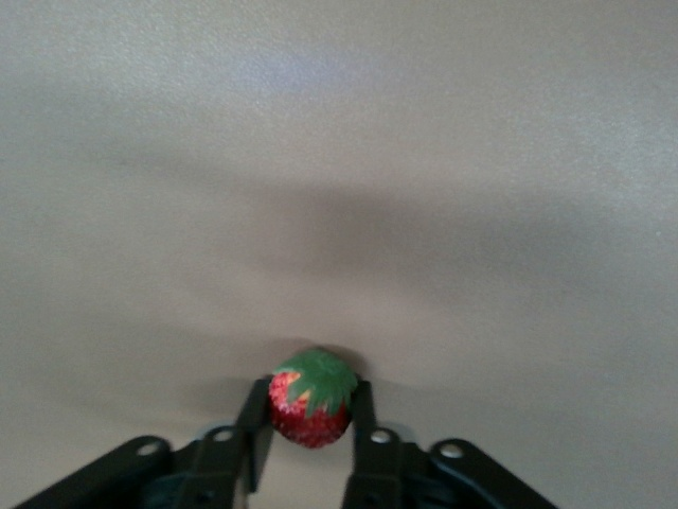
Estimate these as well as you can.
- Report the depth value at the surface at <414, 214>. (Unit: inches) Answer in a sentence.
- The surface at <414, 214> has a depth from the camera of 5.5in.
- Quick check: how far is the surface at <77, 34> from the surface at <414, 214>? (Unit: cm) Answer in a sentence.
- The actual distance between the surface at <77, 34> and the surface at <414, 214> is close to 12.3cm.
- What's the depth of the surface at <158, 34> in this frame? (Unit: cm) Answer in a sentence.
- In camera coordinates, the surface at <158, 34> has a depth of 12.8cm.
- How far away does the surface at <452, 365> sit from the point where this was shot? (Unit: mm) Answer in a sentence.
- In this image, the depth of the surface at <452, 365> is roughly 155mm.
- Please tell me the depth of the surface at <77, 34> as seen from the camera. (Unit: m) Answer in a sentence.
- The estimated depth of the surface at <77, 34> from the camera is 0.129m.
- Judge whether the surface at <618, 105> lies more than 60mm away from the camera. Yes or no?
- Yes.
